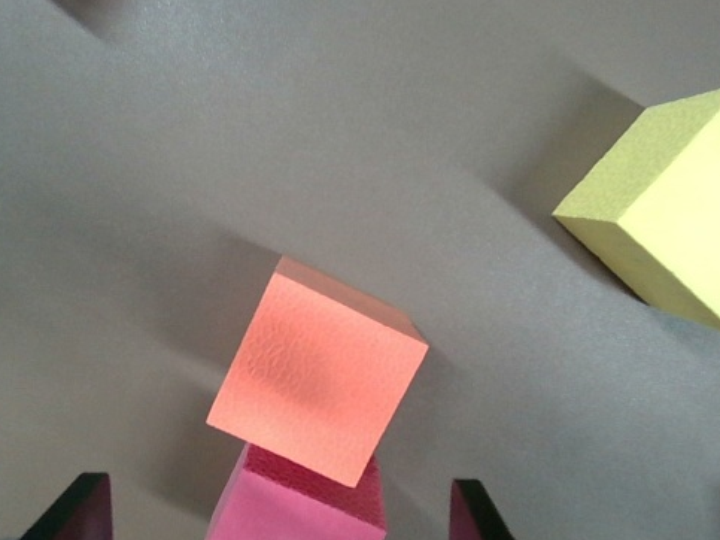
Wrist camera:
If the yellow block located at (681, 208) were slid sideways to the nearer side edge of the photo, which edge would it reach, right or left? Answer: right
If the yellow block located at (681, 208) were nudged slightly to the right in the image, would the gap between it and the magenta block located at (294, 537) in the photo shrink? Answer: no
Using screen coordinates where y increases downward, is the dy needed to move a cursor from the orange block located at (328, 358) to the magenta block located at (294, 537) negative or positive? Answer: positive
